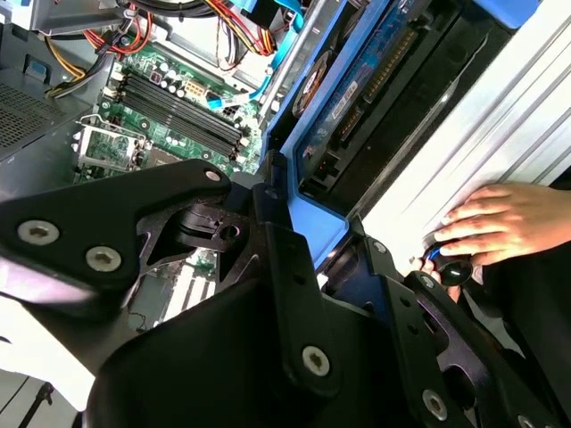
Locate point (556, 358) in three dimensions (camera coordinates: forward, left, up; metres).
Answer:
(0.546, -0.426, -0.228)

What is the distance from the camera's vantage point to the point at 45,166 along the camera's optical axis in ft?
1.117

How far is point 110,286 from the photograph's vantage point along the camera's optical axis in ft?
0.206

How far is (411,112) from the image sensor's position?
0.123m

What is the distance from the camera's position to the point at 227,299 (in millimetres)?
77

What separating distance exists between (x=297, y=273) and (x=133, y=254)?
37mm

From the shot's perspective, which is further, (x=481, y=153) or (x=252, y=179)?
(x=481, y=153)

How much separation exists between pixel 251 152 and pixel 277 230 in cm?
31.9

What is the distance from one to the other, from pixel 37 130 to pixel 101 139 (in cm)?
8.9

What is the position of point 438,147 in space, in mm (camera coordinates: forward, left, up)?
(423, -186, 78)

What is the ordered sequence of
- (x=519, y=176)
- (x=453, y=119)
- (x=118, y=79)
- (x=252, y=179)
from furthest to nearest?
(x=519, y=176)
(x=453, y=119)
(x=118, y=79)
(x=252, y=179)

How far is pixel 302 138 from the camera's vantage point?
0.516 feet

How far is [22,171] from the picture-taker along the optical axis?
30.3 centimetres

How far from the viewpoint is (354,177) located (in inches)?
5.39

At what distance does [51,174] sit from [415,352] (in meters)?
0.401

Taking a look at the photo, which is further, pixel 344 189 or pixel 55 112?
pixel 55 112

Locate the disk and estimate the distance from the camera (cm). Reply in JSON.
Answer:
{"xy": [357, 99], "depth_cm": 12.4}

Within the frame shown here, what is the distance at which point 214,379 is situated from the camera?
6.0cm
